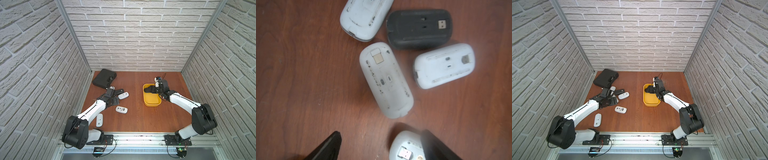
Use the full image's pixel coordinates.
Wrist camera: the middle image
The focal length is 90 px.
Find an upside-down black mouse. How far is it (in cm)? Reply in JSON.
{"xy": [419, 29], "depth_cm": 13.5}
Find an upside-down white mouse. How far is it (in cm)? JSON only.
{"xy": [404, 146], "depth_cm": 13.7}
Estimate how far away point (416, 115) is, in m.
0.164
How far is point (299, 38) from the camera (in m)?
0.144
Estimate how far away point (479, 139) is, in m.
0.177
